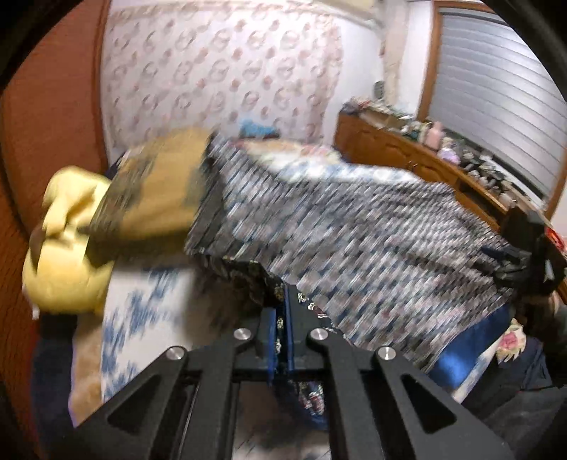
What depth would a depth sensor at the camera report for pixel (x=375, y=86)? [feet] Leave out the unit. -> 6.3
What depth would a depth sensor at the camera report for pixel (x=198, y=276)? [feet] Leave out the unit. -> 0.7
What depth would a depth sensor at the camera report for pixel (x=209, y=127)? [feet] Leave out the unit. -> 5.9
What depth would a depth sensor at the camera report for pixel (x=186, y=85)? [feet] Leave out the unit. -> 4.8
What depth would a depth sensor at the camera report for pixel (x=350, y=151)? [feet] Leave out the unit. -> 6.8
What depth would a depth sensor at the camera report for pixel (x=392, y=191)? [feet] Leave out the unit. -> 1.2
